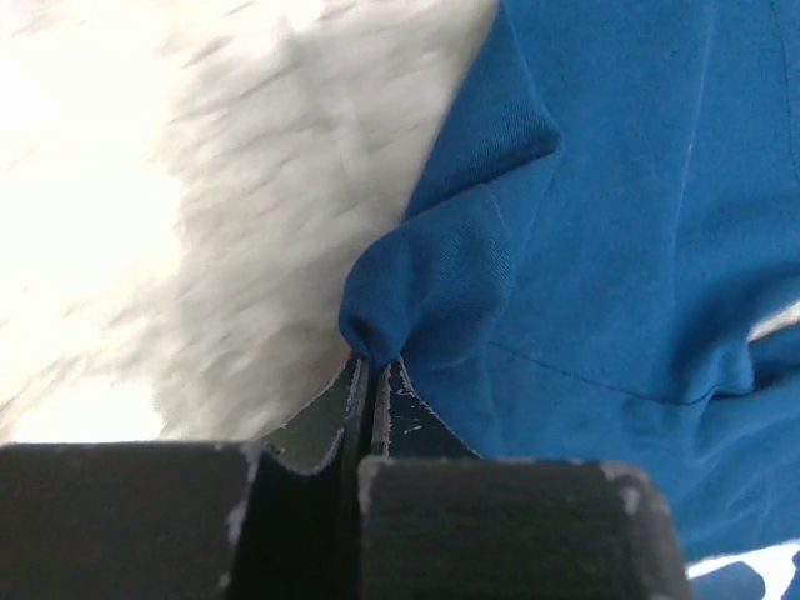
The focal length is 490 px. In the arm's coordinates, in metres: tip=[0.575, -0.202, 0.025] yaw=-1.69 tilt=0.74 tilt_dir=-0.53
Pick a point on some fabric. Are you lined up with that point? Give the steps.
Fabric: pixel (573, 281)
Where the gripper would land if lowered vertically: (376, 359)
Error right in the image ≈ 0.070 m
Error up in the image ≈ 0.021 m
Image right, in the arm's axes = (cos(yaw), sin(yaw)) = (cos(-1.69), sin(-1.69)) = (-0.119, -0.993)
Image up, in the arm's axes = (-sin(yaw), cos(yaw)) = (0.993, -0.119)
Move = error right × image right + error up × image up = 0.070 × (-0.119, -0.993) + 0.021 × (0.993, -0.119) = (0.013, -0.072) m
New position = tip + move = (0.575, -0.202) + (0.013, -0.072) = (0.588, -0.274) m
Length of the move = √(0.013² + (-0.072)²) = 0.073 m
Lined up (within 0.02 m)? 0.073 ≥ 0.02, so no
